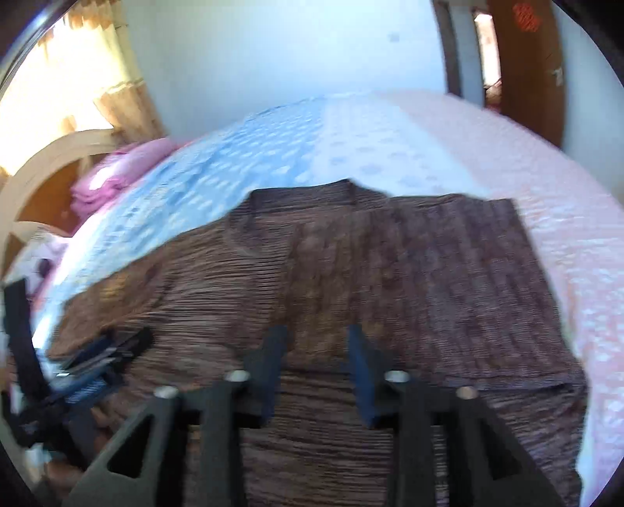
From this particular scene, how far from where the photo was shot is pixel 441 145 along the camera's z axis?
1.044 ft

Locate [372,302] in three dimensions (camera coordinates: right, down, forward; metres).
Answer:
(0.037, 0.021, 0.148)

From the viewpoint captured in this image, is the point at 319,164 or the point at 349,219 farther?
the point at 319,164

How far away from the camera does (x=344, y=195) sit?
0.240m

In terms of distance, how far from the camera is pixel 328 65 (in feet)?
4.765

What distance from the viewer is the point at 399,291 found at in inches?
5.77

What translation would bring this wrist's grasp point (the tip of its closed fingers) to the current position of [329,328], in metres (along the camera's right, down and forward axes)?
(0.009, 0.000, 0.015)

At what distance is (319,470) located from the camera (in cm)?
8.8

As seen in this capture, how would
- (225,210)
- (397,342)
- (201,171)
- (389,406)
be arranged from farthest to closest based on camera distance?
1. (201,171)
2. (225,210)
3. (397,342)
4. (389,406)

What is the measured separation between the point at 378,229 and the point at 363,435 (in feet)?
0.499

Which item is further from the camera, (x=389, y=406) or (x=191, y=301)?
(x=191, y=301)

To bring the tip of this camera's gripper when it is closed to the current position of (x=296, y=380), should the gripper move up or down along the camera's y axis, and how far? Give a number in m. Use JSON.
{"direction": "down", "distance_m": 0.027}

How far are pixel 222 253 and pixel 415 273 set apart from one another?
17.7 centimetres

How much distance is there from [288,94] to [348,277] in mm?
2136

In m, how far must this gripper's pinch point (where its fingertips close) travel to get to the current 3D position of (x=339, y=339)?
0.017

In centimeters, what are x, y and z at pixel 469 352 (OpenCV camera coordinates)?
(8.7, 4.7, 10.8)

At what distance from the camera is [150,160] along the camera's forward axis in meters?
0.907

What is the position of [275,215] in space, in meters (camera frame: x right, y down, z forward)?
(-0.041, -0.057, 0.249)

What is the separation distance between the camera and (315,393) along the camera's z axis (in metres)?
0.118

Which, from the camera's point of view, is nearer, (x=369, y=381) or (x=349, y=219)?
(x=369, y=381)

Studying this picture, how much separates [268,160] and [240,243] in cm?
24.5

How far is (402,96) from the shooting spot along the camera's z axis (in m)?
0.738

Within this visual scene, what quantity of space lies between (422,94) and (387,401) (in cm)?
114.2

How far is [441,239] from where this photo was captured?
0.541 ft

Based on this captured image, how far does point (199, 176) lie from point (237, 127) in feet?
1.839

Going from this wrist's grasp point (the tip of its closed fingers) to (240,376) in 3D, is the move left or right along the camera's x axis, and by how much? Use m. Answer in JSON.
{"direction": "left", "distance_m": 0.026}

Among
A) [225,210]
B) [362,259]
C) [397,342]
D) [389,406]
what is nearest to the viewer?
[389,406]
